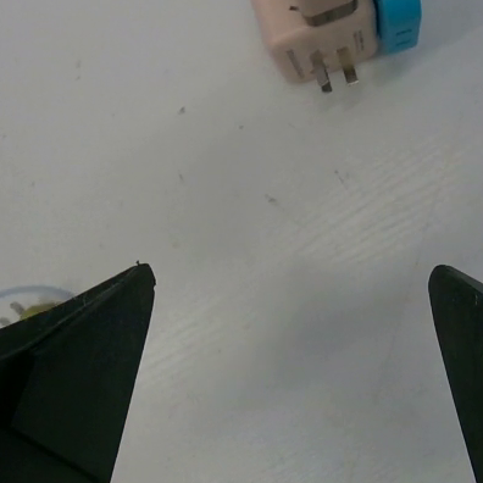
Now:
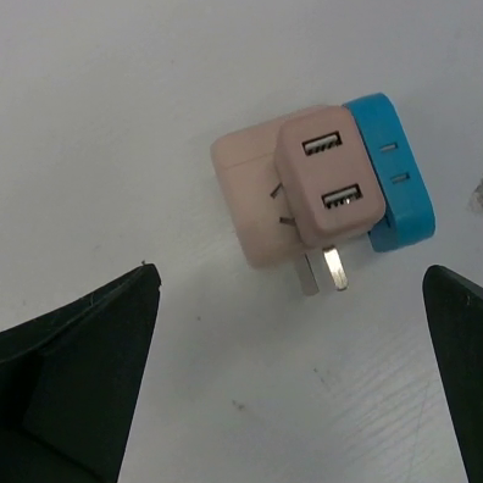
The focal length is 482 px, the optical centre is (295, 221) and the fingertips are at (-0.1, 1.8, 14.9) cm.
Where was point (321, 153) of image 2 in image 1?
out of view
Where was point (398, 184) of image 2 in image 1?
out of view
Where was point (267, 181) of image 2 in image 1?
out of view
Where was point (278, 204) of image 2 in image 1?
out of view
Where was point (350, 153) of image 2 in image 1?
out of view
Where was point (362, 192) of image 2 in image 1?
out of view
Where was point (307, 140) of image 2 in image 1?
out of view
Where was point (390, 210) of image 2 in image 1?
out of view
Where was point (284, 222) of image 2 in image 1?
[293, 9]
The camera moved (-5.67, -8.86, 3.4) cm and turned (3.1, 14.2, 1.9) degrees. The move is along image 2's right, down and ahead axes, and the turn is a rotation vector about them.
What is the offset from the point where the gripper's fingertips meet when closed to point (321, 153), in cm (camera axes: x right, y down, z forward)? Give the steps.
Match in image 1: out of view, so can't triangulate
Depth ~ 15.1 cm
Right of the camera = (x - centre x) * depth / focal length = (321 - 295) * 15.1 / 482 = 0.8 cm
Down from the camera = (y - centre y) * depth / focal length = (153 - 221) * 15.1 / 482 = -2.1 cm
Offset = (right, down, depth) - fingertips = (0.8, -2.1, 15.1) - (-0.1, 1.8, 14.9) = (0.9, -3.9, 0.2) cm
Between the fingers? no
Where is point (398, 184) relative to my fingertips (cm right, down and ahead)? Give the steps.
Match in image 1: out of view, so can't triangulate
Depth ~ 18.4 cm
Right of the camera = (x - centre x) * depth / focal length = (398 - 295) * 18.4 / 482 = 3.9 cm
Down from the camera = (y - centre y) * depth / focal length = (184 - 221) * 18.4 / 482 = -1.4 cm
Offset = (right, down, depth) - fingertips = (3.9, -1.4, 18.4) - (-0.1, 1.8, 14.9) = (4.0, -3.2, 3.5) cm
Between the fingers? no
